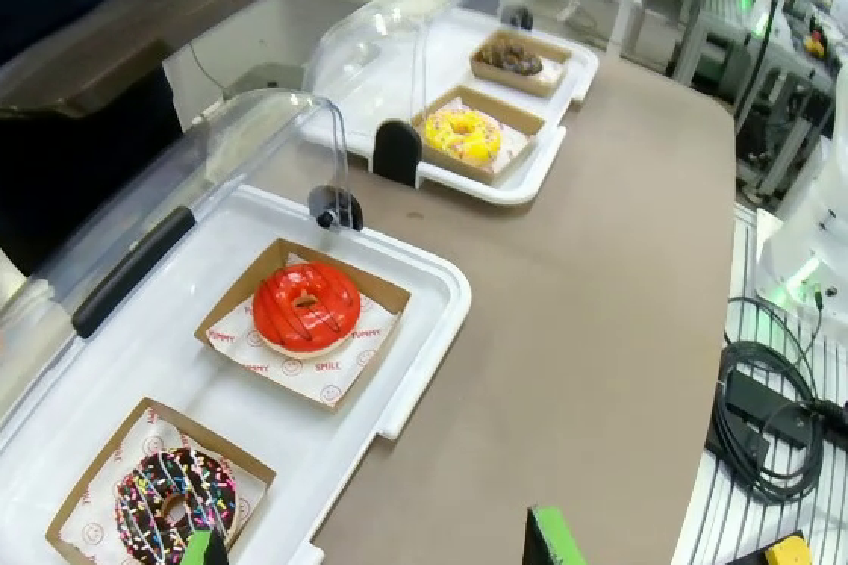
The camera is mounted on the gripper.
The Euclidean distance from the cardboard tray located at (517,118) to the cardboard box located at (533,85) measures 9.6 centimeters.
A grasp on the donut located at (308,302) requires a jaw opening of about 9.0 centimeters.
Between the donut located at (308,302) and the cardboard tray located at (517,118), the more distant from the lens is the cardboard tray.
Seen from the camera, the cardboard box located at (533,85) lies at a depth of 67.0 centimeters.
